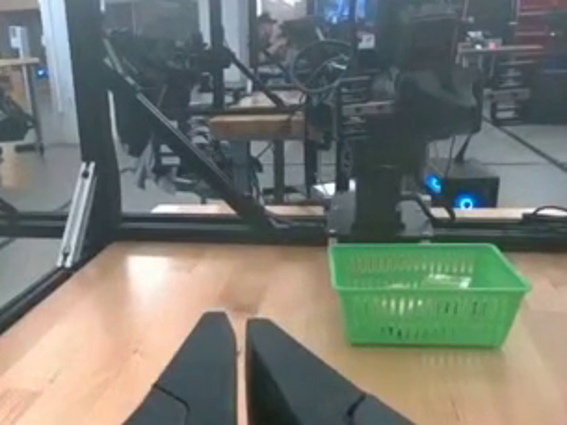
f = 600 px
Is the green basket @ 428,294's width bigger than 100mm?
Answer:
yep
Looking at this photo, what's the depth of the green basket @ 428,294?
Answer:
about 47.5cm
